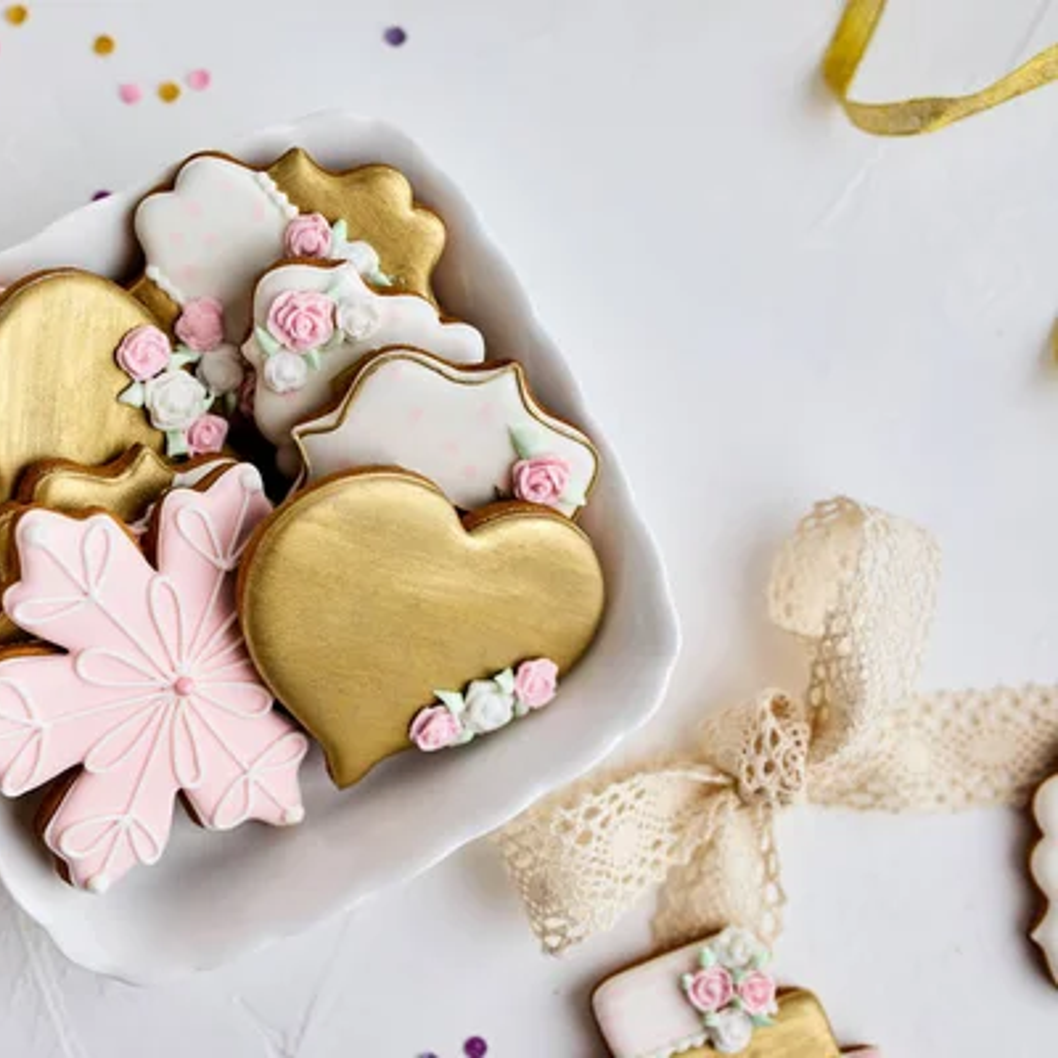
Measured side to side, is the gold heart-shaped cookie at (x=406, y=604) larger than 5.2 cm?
Yes.
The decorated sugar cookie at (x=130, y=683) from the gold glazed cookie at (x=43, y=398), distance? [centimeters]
6.2 cm.
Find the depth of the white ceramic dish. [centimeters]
52.5 cm.
